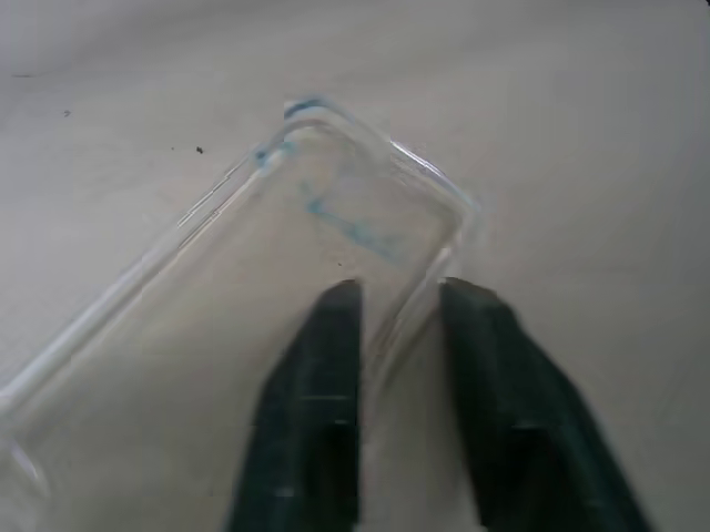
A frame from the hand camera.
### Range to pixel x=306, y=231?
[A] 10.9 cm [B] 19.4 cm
[A]

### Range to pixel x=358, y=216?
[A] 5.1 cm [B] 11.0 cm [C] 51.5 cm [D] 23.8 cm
[B]

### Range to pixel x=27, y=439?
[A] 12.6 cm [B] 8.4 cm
[B]

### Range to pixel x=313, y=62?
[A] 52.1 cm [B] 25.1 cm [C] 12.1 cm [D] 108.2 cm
[C]

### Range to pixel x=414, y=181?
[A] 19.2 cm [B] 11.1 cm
[B]

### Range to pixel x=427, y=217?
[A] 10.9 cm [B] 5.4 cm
[A]

